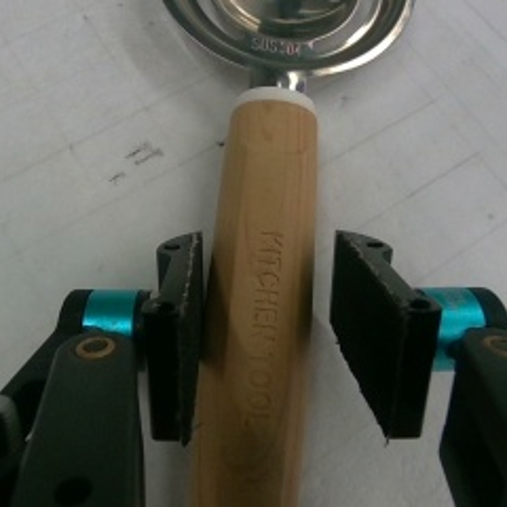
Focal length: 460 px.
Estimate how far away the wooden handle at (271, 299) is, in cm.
8.7
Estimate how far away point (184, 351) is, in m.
0.069
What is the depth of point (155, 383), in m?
0.065
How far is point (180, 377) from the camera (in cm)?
6.7
